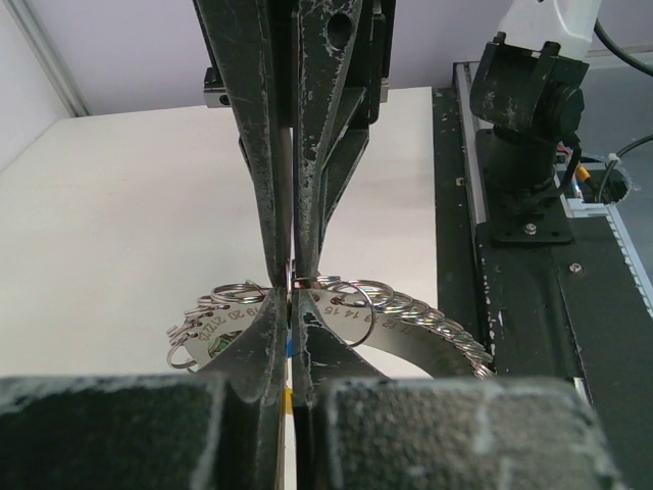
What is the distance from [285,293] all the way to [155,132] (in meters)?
0.676

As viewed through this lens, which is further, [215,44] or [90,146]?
[90,146]

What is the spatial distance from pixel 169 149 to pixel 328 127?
0.597 meters

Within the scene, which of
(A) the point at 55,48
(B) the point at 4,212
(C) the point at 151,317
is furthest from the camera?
(A) the point at 55,48

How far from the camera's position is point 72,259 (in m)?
0.510

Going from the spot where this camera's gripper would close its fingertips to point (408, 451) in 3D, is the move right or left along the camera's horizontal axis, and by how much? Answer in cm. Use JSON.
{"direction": "right", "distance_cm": 1.8}

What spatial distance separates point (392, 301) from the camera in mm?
154

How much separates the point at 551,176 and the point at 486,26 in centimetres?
33.5

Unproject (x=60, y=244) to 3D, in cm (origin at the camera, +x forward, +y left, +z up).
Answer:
(53.5, 33.9, 0.1)

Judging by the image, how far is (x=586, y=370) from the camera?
329 mm

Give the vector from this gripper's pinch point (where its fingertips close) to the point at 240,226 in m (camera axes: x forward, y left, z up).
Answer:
(0.363, 0.090, 0.041)

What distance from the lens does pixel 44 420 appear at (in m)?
0.030

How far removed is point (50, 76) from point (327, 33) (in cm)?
88.9

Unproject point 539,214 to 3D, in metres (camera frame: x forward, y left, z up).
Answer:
(0.436, -0.203, 0.029)

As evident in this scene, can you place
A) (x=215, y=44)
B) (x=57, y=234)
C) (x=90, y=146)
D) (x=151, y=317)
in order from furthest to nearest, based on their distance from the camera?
(x=90, y=146) → (x=57, y=234) → (x=151, y=317) → (x=215, y=44)

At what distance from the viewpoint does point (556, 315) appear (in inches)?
14.42

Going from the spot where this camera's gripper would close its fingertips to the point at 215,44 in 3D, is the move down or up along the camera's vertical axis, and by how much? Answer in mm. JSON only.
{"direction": "up", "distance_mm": 79}

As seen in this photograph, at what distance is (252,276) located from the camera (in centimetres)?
45.1

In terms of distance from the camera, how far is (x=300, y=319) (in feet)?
0.369

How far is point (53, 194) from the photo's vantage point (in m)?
0.625

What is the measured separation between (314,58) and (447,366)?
123 millimetres

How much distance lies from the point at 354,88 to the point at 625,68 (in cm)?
64.4

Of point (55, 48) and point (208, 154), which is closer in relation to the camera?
point (208, 154)

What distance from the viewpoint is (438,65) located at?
0.725 m

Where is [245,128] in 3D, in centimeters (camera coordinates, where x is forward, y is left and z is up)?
(13.7, 2.6, 3.7)

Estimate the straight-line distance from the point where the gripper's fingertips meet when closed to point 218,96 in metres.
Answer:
0.097
